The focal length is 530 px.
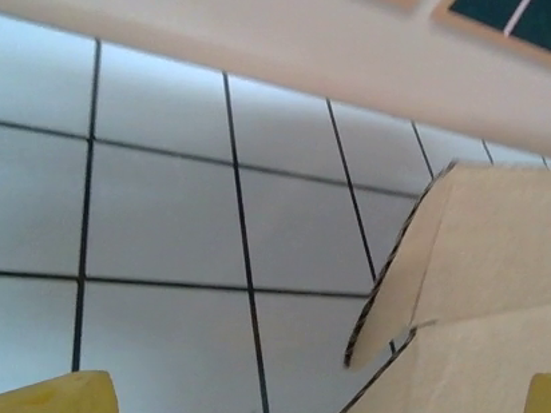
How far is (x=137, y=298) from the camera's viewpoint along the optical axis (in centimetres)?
30.1

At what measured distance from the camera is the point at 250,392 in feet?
0.972

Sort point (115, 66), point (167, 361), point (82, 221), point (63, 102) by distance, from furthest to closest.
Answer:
point (115, 66)
point (63, 102)
point (82, 221)
point (167, 361)

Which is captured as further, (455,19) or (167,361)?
(455,19)

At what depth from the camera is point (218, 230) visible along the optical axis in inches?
13.79

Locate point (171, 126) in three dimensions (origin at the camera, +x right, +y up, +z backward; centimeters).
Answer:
(-7.3, 5.7, -38.4)

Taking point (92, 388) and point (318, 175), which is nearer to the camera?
point (92, 388)

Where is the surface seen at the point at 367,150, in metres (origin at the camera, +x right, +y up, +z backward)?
(0.082, 0.050, -0.466)

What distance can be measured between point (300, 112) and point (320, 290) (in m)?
0.170

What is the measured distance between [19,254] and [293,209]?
0.596 ft

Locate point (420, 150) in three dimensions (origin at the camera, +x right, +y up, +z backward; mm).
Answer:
(141, 54, -503)

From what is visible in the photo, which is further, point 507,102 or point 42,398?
point 507,102

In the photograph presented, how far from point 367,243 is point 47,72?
255 mm

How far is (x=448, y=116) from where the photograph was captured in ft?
1.784

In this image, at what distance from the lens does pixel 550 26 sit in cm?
46.7

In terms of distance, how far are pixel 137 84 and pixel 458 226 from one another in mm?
304

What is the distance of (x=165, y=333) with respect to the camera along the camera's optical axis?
0.969 ft

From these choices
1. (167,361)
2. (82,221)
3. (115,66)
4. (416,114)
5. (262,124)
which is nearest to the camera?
(167,361)

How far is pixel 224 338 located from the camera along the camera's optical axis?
0.308 metres

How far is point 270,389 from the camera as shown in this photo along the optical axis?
30.2cm

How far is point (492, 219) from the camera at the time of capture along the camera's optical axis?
0.153m

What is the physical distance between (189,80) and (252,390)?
0.242 metres

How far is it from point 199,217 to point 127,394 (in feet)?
0.398
